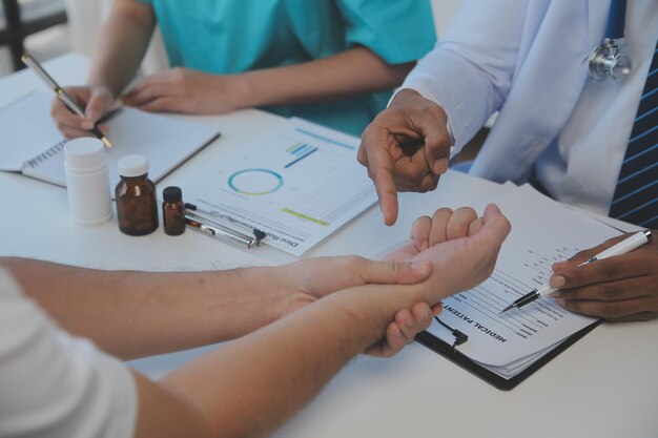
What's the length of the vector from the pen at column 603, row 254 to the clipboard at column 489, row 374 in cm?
The direct distance between the pen at column 603, row 254 and the clipboard at column 489, row 374 works out to 19.4 cm.
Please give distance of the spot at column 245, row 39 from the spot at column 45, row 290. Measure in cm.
The 3D distance between the spot at column 245, row 39 and the spot at column 45, row 290 comes to 72.1 cm.
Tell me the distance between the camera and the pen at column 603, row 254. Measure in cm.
The pen at column 603, row 254 sits 113.7 cm from the camera.
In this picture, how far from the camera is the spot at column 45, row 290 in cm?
The spot at column 45, row 290 sits 107.8 cm from the camera.
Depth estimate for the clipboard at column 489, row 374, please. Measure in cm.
In this image, the depth of the clipboard at column 489, row 374 is roughly 105.4 cm.
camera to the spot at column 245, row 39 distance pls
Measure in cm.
Measured from the camera, the spot at column 245, row 39 is 168.9 cm away.
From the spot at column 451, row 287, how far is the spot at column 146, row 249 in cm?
Measured in 3D, the distance from the spot at column 451, row 287 to the spot at column 146, row 249 is 36.0 cm.
